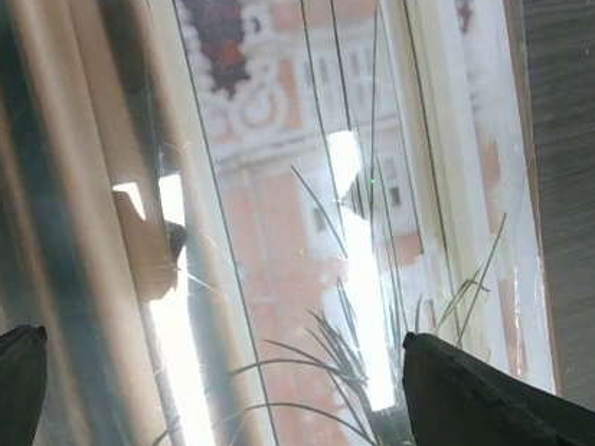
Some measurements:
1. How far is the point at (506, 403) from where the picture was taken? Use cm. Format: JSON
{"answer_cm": 9.6}
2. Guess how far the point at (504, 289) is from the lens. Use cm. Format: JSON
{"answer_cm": 35.2}
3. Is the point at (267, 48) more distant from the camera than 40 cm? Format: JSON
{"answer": false}
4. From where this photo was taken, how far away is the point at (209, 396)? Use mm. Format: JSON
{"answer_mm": 294}
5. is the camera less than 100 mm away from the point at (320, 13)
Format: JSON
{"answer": false}
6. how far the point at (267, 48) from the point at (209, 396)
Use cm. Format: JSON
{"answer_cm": 16.6}
